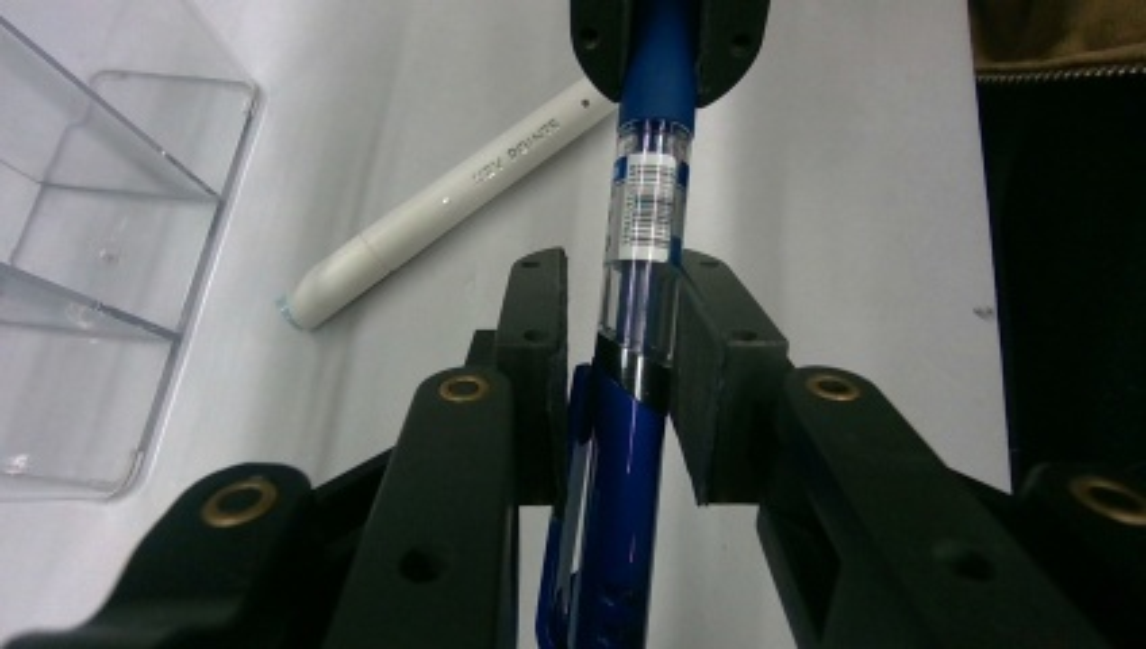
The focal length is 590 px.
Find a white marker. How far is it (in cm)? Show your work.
Pixel: (398, 236)
Edges: (430, 185), (457, 222)
Size in pixels = √((457 - 430)² + (222 - 185)²) = 46 px
True size ≈ 1.2 cm
Depth = focal length × true size / size in pixels = 590 × 1.2 / 46 = 15.4 cm
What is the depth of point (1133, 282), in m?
0.159
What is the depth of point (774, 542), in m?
0.069
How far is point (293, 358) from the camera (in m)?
0.157
